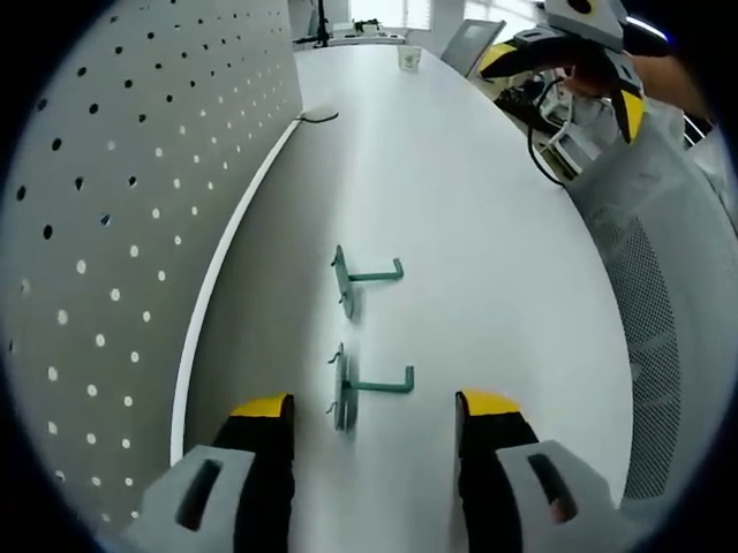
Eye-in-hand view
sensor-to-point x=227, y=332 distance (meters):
0.139
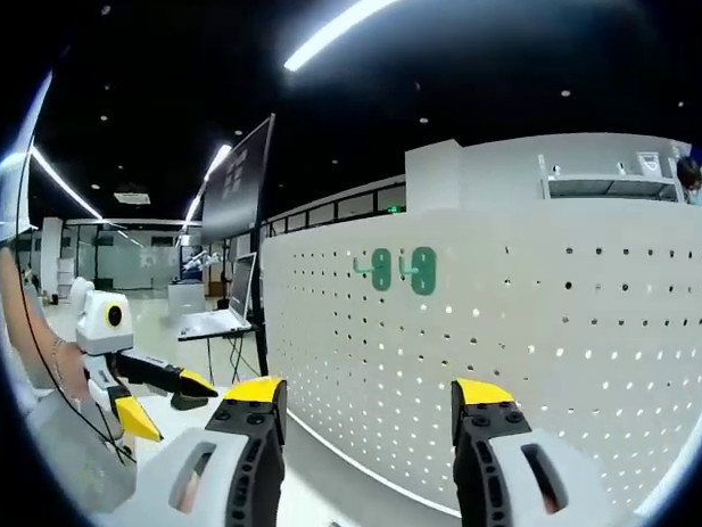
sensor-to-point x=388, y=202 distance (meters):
3.855
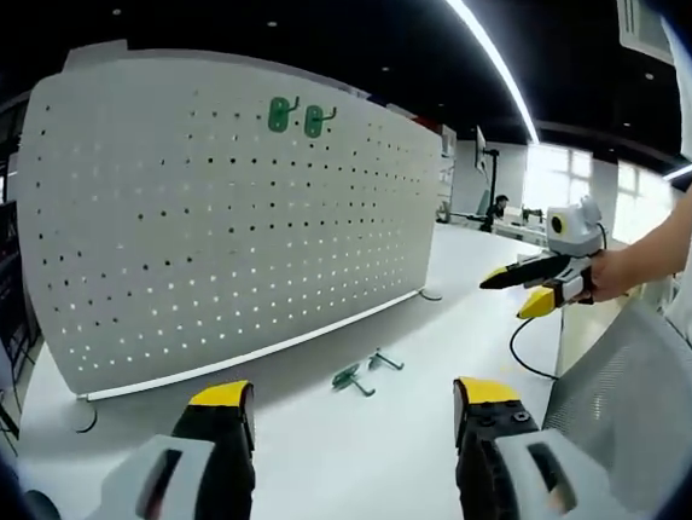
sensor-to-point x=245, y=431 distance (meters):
0.075
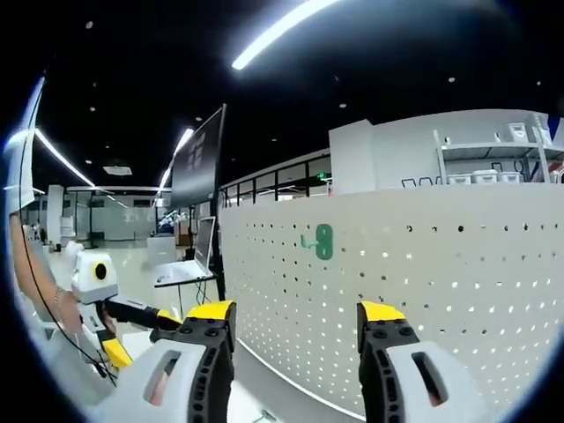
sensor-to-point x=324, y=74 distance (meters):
1.750
